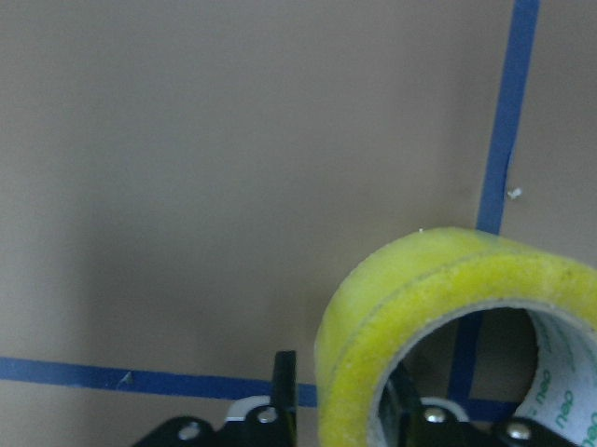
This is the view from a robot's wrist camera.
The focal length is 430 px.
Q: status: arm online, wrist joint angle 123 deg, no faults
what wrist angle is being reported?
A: 123 deg
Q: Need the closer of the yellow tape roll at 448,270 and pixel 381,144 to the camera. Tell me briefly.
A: That's the yellow tape roll at 448,270.
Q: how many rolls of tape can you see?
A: just one
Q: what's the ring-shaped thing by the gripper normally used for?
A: It's normally used for sticking things together or sealing boxes.
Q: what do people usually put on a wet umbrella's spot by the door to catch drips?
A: a tray or mat
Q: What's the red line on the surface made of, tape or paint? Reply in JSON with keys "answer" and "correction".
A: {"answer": null, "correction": "there's no red line on the surface, the lines are blue"}
